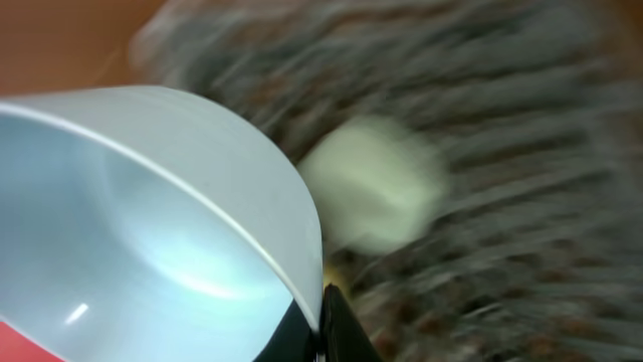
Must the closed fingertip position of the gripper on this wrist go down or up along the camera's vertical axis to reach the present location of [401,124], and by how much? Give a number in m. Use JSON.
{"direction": "up", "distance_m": 0.097}

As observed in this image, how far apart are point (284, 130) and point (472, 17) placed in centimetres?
26.1

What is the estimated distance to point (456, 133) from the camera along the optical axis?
1.219 ft

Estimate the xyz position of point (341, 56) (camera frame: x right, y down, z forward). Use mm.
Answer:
(25, -135, 358)

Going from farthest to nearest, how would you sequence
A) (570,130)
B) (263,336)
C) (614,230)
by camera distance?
1. (570,130)
2. (614,230)
3. (263,336)

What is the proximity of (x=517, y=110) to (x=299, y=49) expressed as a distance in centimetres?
26.7

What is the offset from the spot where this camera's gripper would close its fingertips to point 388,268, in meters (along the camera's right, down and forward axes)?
(0.070, 0.055, 0.233)

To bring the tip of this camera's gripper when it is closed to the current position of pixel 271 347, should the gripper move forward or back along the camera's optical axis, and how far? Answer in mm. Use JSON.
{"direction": "back", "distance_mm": 36}

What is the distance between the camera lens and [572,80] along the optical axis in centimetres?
40.1

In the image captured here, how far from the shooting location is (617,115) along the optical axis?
388 millimetres

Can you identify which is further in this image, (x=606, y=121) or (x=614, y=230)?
(x=606, y=121)

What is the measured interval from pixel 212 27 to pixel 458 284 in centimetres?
39.7

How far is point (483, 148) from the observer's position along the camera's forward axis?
37.1 centimetres

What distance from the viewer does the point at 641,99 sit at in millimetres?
372

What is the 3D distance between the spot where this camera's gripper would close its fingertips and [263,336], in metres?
0.044

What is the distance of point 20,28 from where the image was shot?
336 mm

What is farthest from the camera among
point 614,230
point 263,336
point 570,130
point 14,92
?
point 570,130

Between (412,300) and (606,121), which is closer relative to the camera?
(412,300)

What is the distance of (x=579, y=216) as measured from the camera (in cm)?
36.5

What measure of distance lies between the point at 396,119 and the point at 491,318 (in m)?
0.232

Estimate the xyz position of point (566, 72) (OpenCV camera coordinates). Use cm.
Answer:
(30.8, -13.3, 40.1)

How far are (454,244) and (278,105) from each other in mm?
239

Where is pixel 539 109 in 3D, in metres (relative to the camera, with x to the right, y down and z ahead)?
(0.267, -0.085, 0.391)

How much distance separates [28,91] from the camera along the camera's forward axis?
1.044 feet

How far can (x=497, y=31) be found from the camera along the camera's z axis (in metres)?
0.392

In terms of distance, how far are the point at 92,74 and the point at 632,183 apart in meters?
0.614
